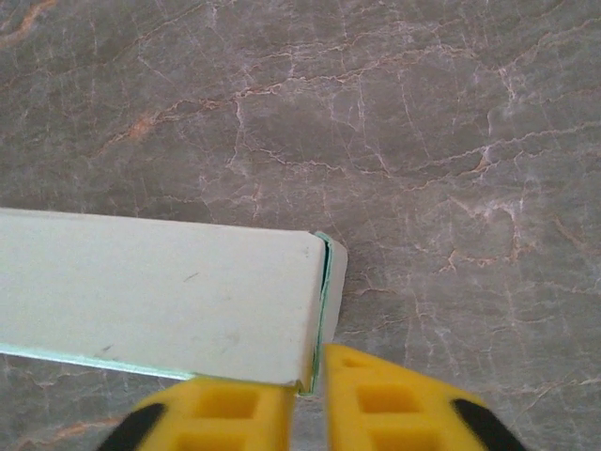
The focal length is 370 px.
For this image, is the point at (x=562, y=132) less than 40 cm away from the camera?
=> yes
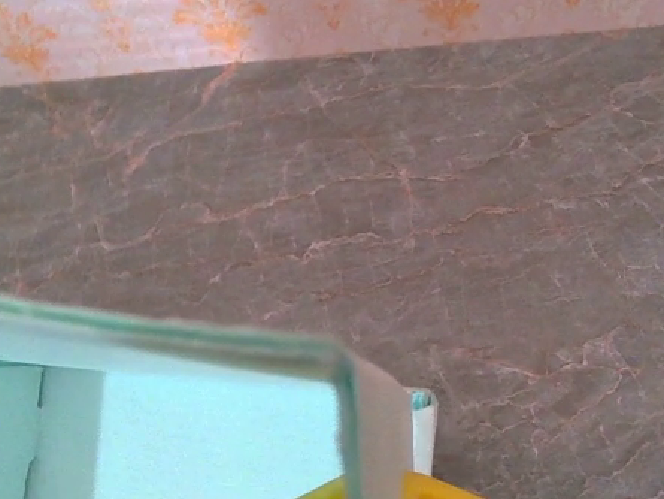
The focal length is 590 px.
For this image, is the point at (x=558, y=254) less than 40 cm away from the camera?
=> yes
